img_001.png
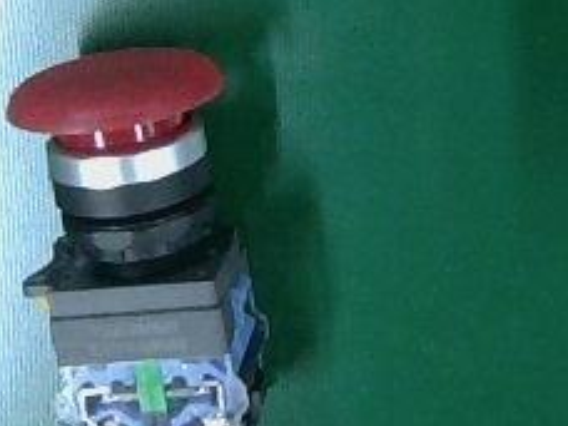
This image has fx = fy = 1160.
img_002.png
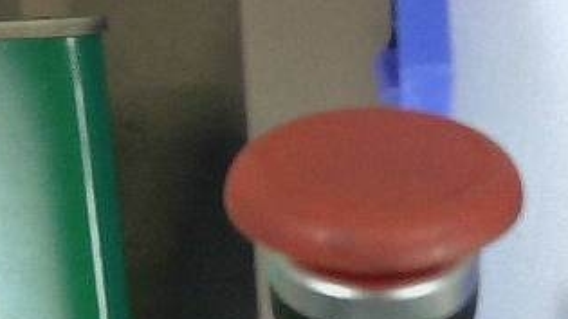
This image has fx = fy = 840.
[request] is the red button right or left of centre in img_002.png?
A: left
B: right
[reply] B
